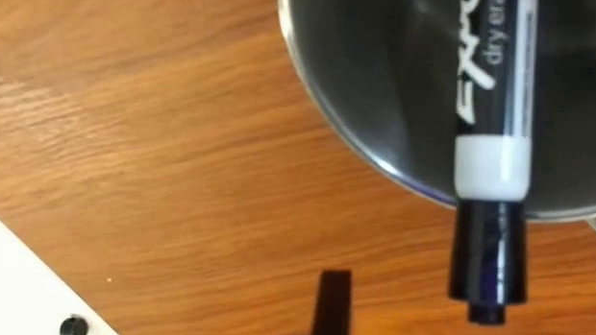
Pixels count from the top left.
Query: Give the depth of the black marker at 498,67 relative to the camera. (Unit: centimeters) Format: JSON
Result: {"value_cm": 14.6}
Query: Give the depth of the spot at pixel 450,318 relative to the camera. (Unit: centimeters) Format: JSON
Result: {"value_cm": 30.2}
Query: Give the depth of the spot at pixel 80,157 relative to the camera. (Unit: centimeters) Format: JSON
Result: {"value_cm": 31.9}
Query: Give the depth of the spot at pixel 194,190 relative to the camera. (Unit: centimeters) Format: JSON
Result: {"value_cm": 30.8}
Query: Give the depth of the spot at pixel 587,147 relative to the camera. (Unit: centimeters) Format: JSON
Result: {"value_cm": 16.6}
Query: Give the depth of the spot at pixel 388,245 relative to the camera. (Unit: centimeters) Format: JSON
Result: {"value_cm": 28.6}
